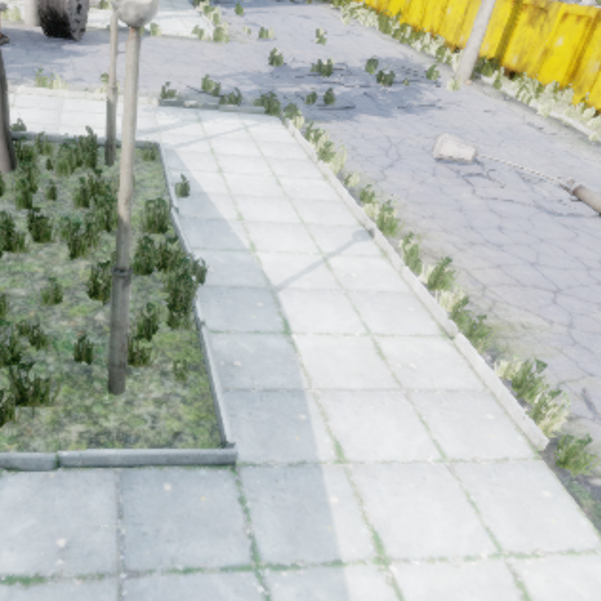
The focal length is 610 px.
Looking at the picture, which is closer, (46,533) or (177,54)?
(46,533)

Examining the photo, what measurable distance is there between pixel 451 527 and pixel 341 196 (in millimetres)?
6996

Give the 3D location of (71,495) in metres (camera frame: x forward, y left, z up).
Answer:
(4.46, 1.81, -1.53)

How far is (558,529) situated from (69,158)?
863cm

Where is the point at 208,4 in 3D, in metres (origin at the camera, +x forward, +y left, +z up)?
(27.78, 4.35, 13.10)

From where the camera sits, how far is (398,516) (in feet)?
16.8

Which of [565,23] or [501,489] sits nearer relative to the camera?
[501,489]

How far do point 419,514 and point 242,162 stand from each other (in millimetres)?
8166

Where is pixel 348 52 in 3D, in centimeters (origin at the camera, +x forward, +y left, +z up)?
(2422, -156, 924)

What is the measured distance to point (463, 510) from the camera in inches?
210

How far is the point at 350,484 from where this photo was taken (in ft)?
17.4

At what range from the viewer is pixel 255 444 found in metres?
5.43

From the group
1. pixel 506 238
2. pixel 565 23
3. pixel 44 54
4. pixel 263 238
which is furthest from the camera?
pixel 565 23

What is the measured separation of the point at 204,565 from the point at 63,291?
12.8 feet

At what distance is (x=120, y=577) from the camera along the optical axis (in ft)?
13.1

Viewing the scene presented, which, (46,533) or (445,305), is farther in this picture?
(445,305)

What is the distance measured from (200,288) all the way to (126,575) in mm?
4086

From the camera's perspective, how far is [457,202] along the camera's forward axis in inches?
472

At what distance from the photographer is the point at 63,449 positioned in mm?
4825

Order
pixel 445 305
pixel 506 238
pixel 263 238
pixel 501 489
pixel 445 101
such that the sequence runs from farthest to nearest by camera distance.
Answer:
1. pixel 445 101
2. pixel 506 238
3. pixel 263 238
4. pixel 445 305
5. pixel 501 489

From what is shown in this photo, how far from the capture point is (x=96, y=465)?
4.73m

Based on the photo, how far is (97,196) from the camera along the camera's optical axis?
340 inches

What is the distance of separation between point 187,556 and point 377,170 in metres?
9.84
